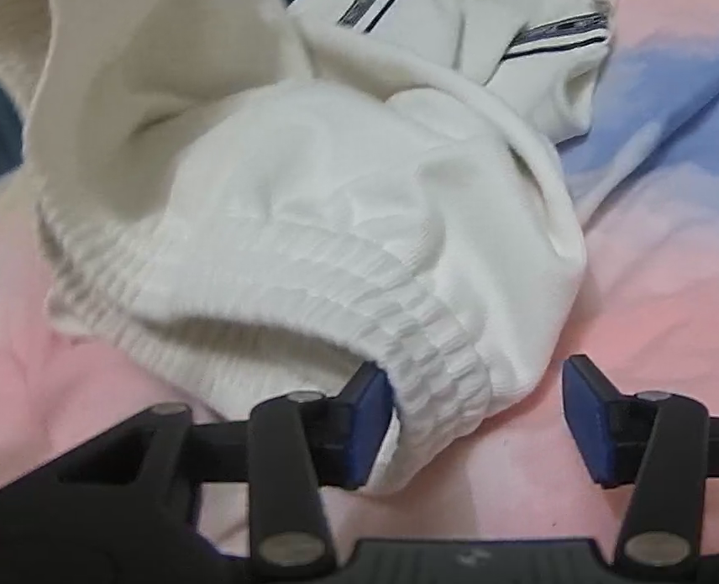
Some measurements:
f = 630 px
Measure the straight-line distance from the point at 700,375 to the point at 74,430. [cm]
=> 30.8 cm
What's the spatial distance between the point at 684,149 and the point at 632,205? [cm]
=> 5.5 cm
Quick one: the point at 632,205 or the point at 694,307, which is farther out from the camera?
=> the point at 632,205
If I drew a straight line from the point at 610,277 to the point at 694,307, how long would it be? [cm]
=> 3.9 cm
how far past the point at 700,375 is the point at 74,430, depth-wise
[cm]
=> 11.0 cm
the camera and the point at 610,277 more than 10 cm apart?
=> yes
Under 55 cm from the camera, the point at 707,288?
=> yes
